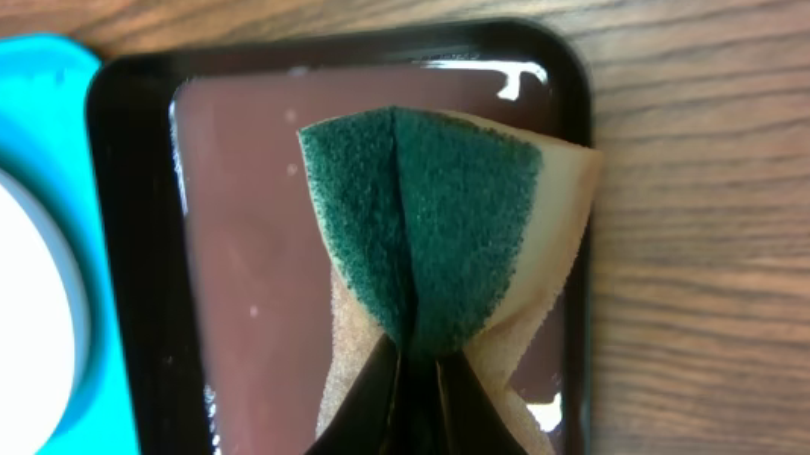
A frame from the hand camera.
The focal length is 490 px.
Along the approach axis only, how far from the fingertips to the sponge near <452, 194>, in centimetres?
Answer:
0.8 centimetres.
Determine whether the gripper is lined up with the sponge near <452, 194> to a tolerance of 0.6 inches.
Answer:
No.
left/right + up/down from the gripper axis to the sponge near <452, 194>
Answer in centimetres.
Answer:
Right: 0.7 centimetres; up: 3.2 centimetres.
